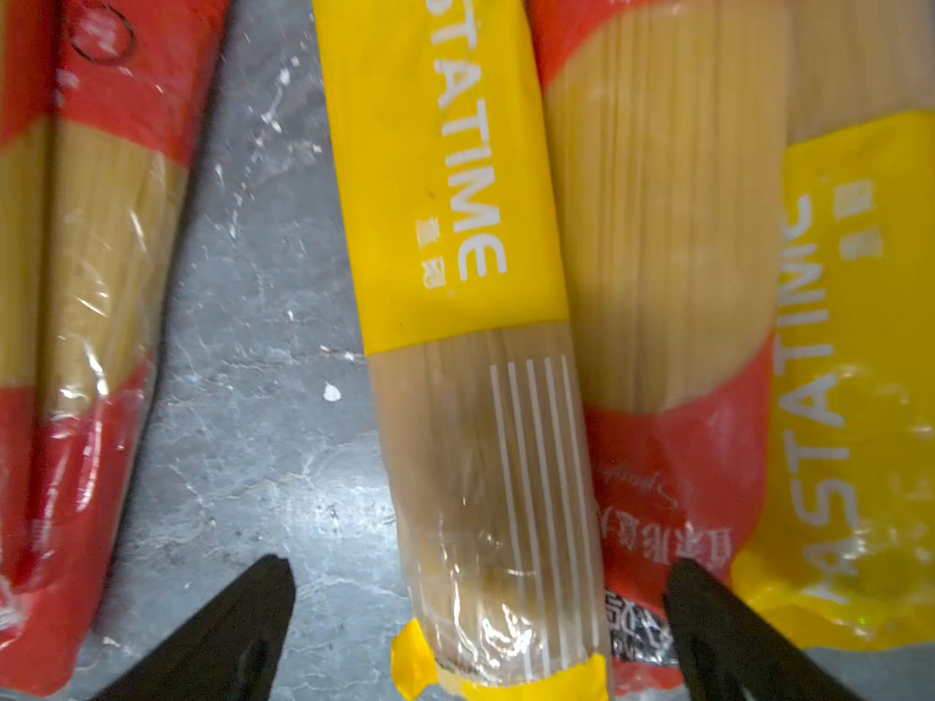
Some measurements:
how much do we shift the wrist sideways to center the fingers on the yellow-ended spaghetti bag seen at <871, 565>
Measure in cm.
right 12.1
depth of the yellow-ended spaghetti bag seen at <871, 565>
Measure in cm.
11.9
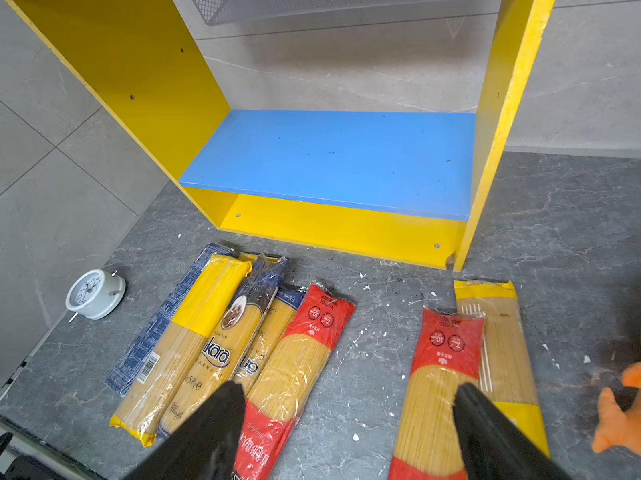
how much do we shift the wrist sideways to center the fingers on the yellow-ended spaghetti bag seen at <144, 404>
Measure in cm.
left 28.2
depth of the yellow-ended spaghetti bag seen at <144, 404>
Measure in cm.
37.7
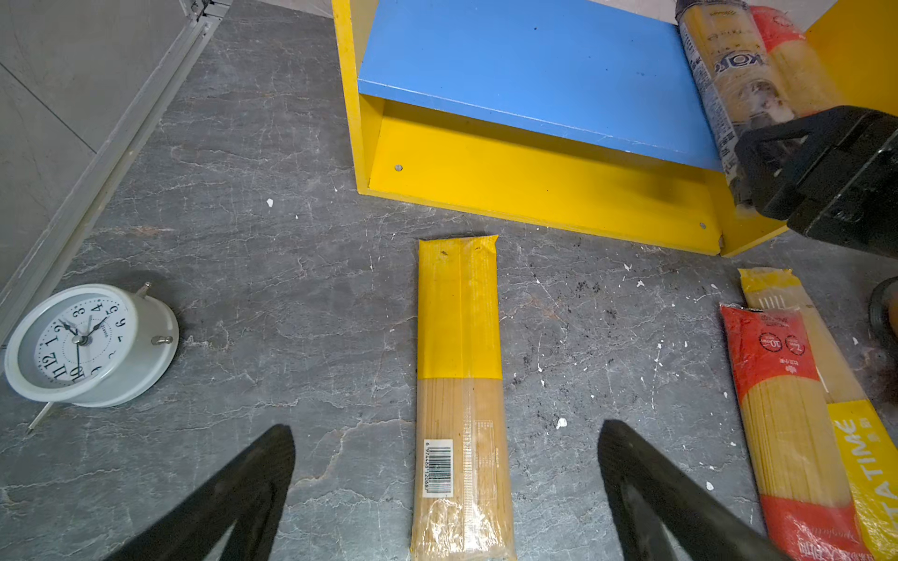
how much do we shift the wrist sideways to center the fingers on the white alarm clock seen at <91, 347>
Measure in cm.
left 26.5
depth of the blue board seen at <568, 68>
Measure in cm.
30.3
